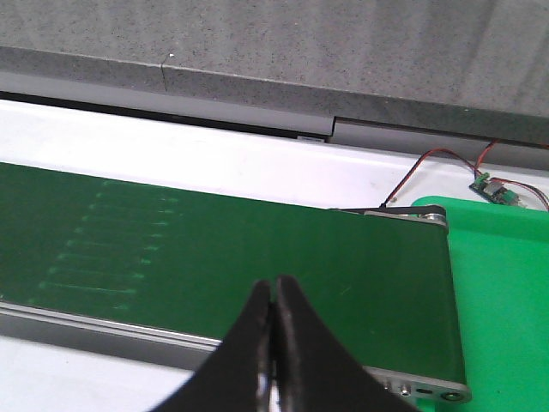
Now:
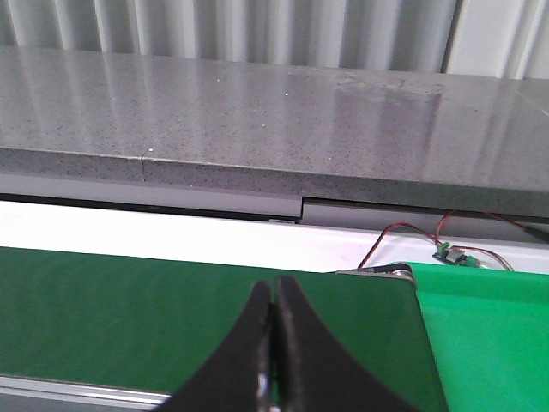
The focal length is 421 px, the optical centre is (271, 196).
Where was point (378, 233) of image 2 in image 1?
[414, 157]
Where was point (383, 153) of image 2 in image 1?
[430, 66]
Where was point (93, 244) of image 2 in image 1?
[117, 157]
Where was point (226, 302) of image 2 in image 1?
[251, 241]
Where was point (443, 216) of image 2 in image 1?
[488, 144]
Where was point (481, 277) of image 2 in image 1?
[519, 218]
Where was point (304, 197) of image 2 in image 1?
[336, 117]
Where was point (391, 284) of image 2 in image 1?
[422, 229]
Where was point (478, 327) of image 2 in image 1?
[506, 269]
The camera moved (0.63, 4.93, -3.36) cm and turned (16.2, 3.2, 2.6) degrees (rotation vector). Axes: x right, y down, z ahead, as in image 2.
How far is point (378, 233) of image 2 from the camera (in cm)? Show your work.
Match in image 1: (414, 157)
Lens distortion: small
Corrected for the turn = (414, 157) rotated by (-16.2, -3.2, -2.6) degrees = (390, 271)
Shift in y = 271 - 233 = 38 px
Pixels from centre = 271 - 196 = 75 px
Depth = (focal length · move down - pixels from centre · move ahead) / shift = (421 · 4.93 - 75 · (-3.36)) / 38 = (2075.53 - (-252)) / 38 = 2327.53 / 38 = 61.3 cm
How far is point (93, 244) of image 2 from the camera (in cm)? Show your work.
Match in image 1: (117, 157)
Lens distortion: small
Corrected for the turn = (117, 157) rotated by (-16.2, -3.2, -2.6) degrees = (88, 286)
Shift in y = 286 - 244 = 42 px
Pixels from centre = 286 - 196 = 90 px
Depth = (focal length · move down - pixels from centre · move ahead) / shift = (421 · 4.93 - 90 · (-3.36)) / 42 = (2075.53 - (-302.4)) / 42 = 2377.93 / 42 = 56.6 cm
